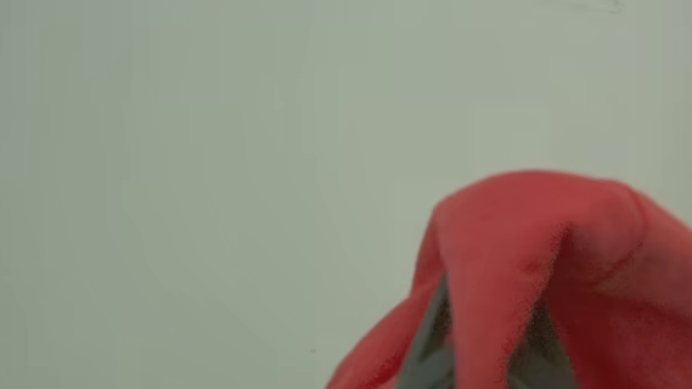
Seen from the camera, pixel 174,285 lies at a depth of 41.4 centimetres.
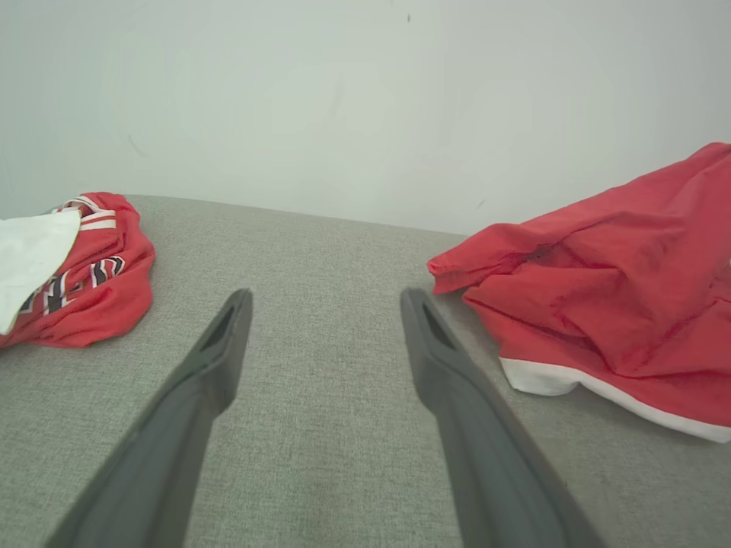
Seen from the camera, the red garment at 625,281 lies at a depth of 25.6 centimetres.
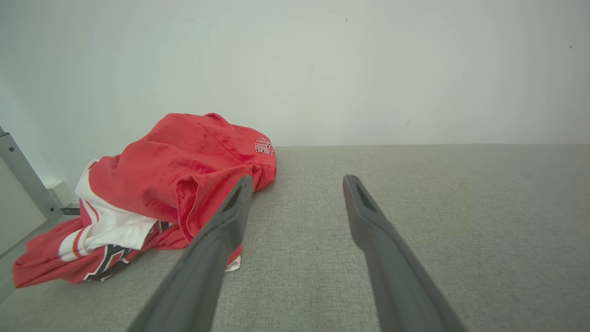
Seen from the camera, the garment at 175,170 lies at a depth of 22.0 centimetres.
